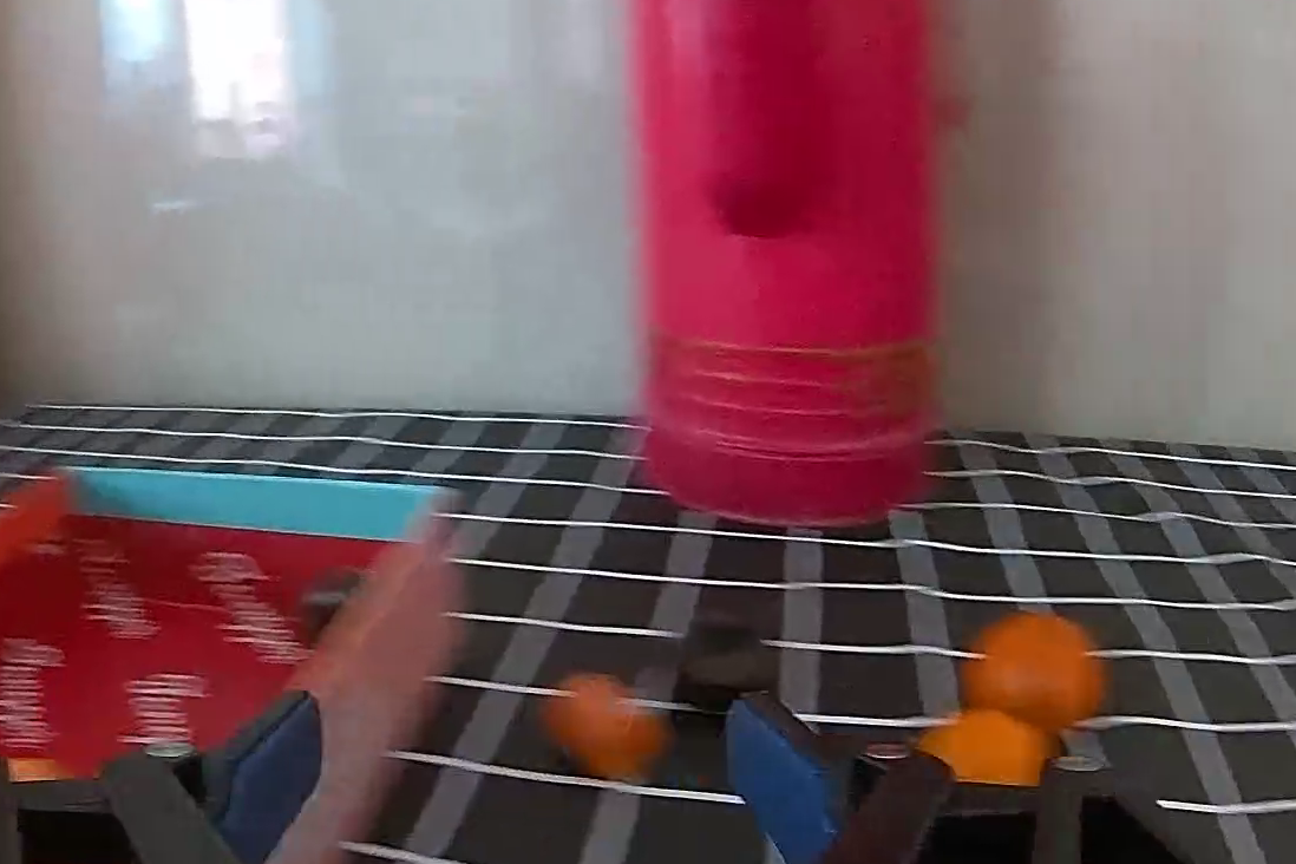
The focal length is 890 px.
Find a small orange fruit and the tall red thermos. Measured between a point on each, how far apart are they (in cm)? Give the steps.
Small orange fruit: at (606, 726), depth ≈ 23.0 cm
Tall red thermos: at (789, 154), depth ≈ 29.7 cm
Gap across the image ≈ 20.1 cm
Depth gap = 29.7 - 23.0 = 6.7 cm
Straight-line distance = √(gap across the image² + depth gap²) = √(20.1² + 6.7²) = 21.2 cm
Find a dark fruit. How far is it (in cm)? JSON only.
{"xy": [724, 661], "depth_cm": 25.1}
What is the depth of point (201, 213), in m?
0.54
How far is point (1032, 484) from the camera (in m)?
0.38
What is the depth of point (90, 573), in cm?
32.6
